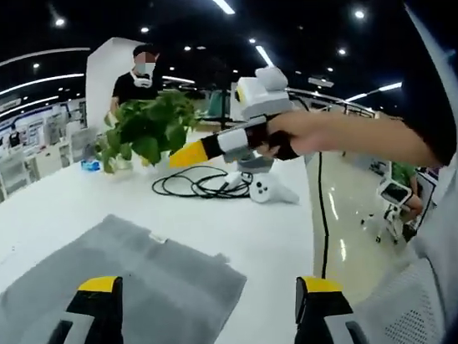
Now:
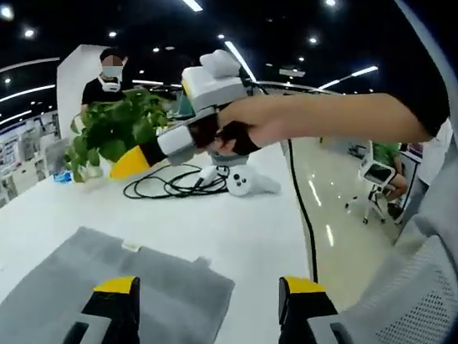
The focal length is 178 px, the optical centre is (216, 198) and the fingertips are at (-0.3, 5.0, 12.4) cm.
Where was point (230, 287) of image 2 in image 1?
[243, 281]
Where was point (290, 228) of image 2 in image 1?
[304, 238]
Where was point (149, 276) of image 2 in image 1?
[172, 266]
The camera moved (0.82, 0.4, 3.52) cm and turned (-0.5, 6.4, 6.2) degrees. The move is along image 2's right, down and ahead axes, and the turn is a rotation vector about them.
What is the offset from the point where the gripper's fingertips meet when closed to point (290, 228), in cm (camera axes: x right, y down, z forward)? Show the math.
Match in image 1: (304, 238)
Lens distortion: too large to triangulate
Depth ≈ 32.2 cm
Right of the camera ≈ 14.5 cm
Down from the camera ≈ 6.0 cm
Offset = (right, down, depth) − fingertips = (14.5, 6.0, 32.2) − (-0.3, 5.0, 12.4) = (14.8, 1.0, 19.8) cm
Would the fingertips close on that exact spot? no
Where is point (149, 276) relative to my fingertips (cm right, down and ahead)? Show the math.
Match in image 1: (172, 266)
Lens distortion: too large to triangulate
Depth ≈ 22.2 cm
Right of the camera ≈ -9.5 cm
Down from the camera ≈ 11.1 cm
Offset = (right, down, depth) − fingertips = (-9.5, 11.1, 22.2) − (-0.3, 5.0, 12.4) = (-9.2, 6.1, 9.8) cm
Would the fingertips close on that exact spot? no
